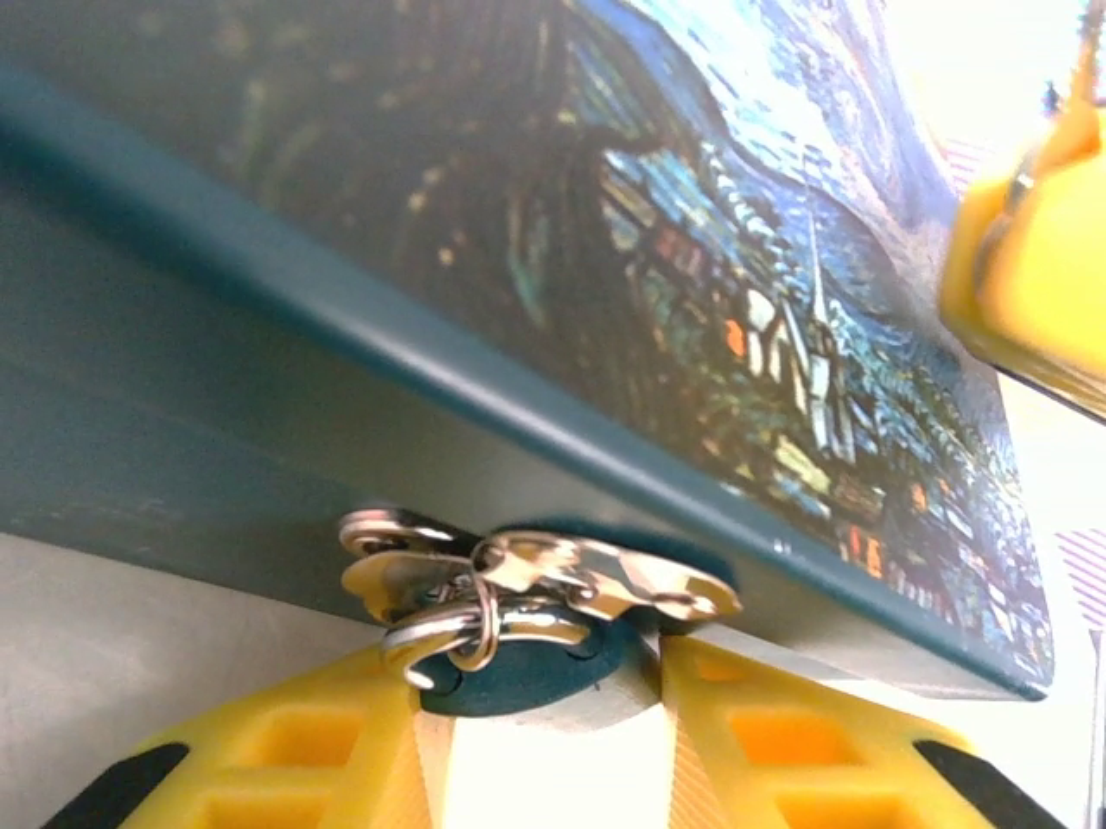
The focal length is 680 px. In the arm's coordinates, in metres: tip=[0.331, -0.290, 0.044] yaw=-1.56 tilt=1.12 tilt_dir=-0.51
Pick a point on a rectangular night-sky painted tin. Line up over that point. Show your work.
Rectangular night-sky painted tin: at (654, 220)
Where the gripper would land: (548, 673)
Gap right in the image ≈ -0.036 m, after correcting for the viewing angle (in raw pixels, the point is right of the landing spot)
Gap up in the image ≈ 0.028 m
Image right, in the arm's axes = (cos(yaw), sin(yaw)) = (cos(-1.56), sin(-1.56)) = (0.011, -1.000)
Image up, in the arm's axes = (-sin(yaw), cos(yaw)) = (1.000, 0.011)
Move = gap right × image right + gap up × image up = -0.036 × (0.011, -1.000) + 0.028 × (1.000, 0.011) = (0.028, 0.036) m
New position = tip + move = (0.331, -0.290) + (0.028, 0.036) = (0.359, -0.254) m
Distance to move = √(0.028² + 0.036²) = 0.046 m
Lined up to begin with (within 0.02 m)? 0.046 ≥ 0.02, so no
